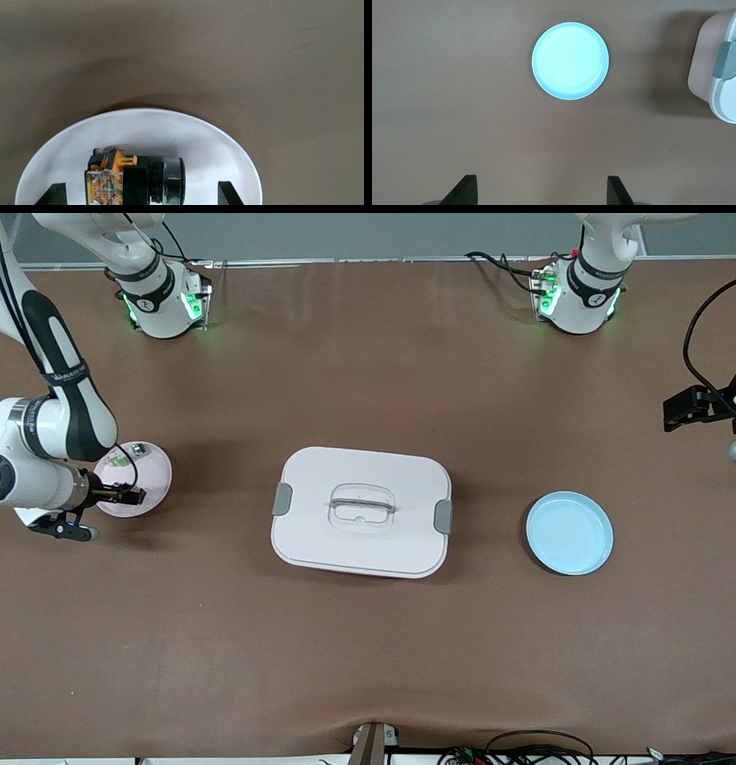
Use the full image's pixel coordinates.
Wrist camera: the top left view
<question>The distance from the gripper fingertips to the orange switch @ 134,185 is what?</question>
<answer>About 7 mm.</answer>
